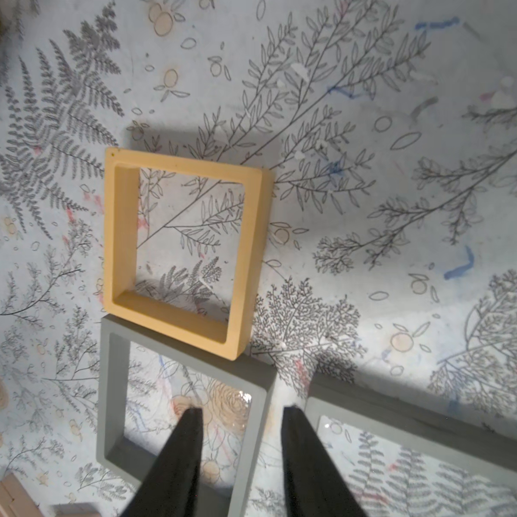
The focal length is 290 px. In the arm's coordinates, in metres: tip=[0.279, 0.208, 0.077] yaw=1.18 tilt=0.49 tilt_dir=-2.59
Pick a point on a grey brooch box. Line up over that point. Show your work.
Grey brooch box: at (247, 374)
Spot straight below the gripper: (291, 338)
Gap right in the picture ≈ -0.020 m
Gap up in the picture ≈ -0.017 m
Picture right, in the arm's axes = (cos(yaw), sin(yaw)) = (cos(1.18), sin(1.18)) = (0.381, 0.925)
Picture up, in the arm's axes = (-sin(yaw), cos(yaw)) = (-0.925, 0.381)
Move = gap right · picture right + gap up · picture up = -0.020 · (0.381, 0.925) + (-0.017) · (-0.925, 0.381) = (0.008, -0.025) m
New position = tip + move = (0.279, 0.208) + (0.008, -0.025) = (0.287, 0.183) m
Length of the move = √(0.008² + (-0.025)²) = 0.026 m
Already lined up (within 0.02 m)? 0.026 ≥ 0.02, so no
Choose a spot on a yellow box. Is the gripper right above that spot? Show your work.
Yellow box: at (224, 340)
Spot straight below the gripper: (291, 338)
Gap right in the picture ≈ -0.032 m
Gap up in the picture ≈ 0.000 m
Picture right, in the arm's axes = (cos(yaw), sin(yaw)) = (cos(1.18), sin(1.18)) = (0.381, 0.925)
Picture up, in the arm's axes = (-sin(yaw), cos(yaw)) = (-0.925, 0.381)
Move = gap right · picture right + gap up · picture up = -0.032 · (0.381, 0.925) + 0.000 · (-0.925, 0.381) = (-0.012, -0.030) m
New position = tip + move = (0.279, 0.208) + (-0.012, -0.030) = (0.267, 0.178) m
Length of the move = √((-0.012)² + (-0.030)²) = 0.032 m
Lined up (within 0.02 m)? 0.032 ≥ 0.02, so no
